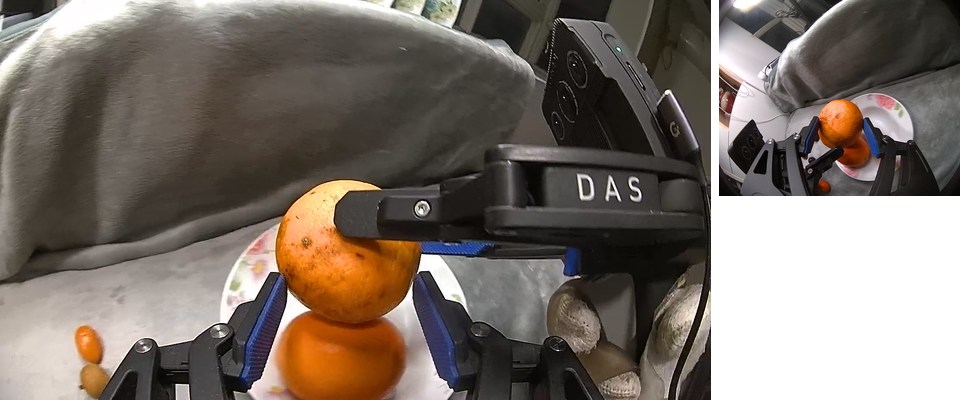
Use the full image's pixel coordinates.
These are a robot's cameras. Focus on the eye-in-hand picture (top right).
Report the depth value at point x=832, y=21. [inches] 4 in
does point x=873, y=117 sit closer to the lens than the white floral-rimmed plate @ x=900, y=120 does no
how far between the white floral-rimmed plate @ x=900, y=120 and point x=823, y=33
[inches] 7 in
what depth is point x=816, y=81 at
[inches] 8 in
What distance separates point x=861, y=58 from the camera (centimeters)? 15 cm
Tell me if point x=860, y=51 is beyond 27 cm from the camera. no
